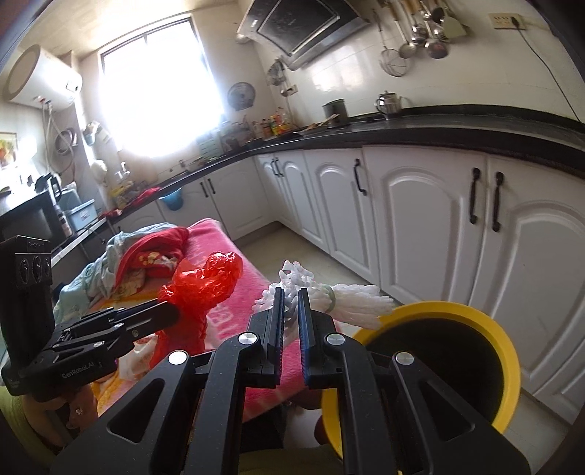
1. Looking at this photo, what's the depth of point 130,175? No need to be exact. Don't use digits.
one hundred sixty-six centimetres
2. Is point 327,142 located more distant from the camera compared to point 215,67? Write 1 for yes and 0 for no.
0
3. Please report the distance between the lens and point 331,234. No need to be exact. Don't use digits.
one hundred eleven centimetres
